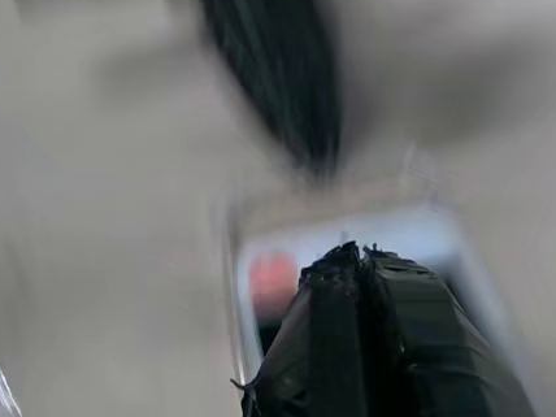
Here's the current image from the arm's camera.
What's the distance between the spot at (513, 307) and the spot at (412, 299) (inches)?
2.5
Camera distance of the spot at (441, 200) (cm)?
13.6
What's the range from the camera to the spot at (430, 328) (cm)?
6.5
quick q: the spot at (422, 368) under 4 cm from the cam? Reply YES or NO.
NO.
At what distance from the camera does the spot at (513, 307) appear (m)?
0.120
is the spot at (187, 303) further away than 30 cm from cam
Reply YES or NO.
NO.
